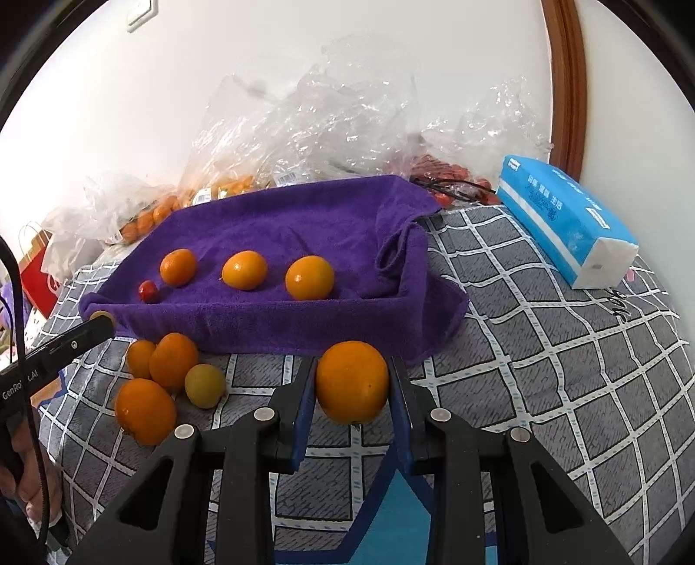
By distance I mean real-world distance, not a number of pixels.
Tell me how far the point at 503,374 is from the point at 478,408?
0.079 feet

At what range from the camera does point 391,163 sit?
0.29 m

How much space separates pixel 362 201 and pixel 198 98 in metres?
0.39

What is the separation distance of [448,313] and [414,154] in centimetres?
25.6

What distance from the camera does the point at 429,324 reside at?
0.15 m

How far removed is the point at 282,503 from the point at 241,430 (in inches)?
2.54

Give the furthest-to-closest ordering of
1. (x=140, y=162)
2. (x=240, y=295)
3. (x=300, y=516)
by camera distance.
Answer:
(x=140, y=162)
(x=240, y=295)
(x=300, y=516)

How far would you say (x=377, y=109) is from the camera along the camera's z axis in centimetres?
23.9

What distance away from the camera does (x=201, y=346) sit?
167 mm

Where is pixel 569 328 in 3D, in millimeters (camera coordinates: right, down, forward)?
(145, 21, 134)

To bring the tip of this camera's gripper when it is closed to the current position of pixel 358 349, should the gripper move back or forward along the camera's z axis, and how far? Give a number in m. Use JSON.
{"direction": "back", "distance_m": 0.022}

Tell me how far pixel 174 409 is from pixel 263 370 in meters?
0.07

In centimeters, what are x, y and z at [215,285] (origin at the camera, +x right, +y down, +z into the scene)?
(-12.7, -1.0, 22.5)

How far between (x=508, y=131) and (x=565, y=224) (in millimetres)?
224

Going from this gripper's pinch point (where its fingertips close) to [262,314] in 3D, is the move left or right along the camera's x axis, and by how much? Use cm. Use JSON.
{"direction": "left", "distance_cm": 5.3}

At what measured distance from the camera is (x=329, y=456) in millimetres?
114

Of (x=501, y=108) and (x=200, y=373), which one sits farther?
(x=501, y=108)

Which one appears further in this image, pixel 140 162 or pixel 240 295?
pixel 140 162

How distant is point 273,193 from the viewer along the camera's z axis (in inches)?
11.96

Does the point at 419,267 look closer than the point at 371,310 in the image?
No

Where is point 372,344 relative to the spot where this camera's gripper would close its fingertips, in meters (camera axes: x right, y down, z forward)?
(0.010, -0.010, 0.016)

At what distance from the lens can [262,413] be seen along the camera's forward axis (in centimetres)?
7.6

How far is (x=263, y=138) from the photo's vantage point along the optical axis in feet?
1.11

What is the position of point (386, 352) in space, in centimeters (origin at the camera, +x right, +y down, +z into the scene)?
(1.9, 3.1, 14.6)

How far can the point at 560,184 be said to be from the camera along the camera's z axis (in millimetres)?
175

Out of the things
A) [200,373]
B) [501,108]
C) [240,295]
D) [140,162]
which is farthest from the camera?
[140,162]

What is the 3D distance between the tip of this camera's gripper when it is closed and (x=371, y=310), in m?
0.03
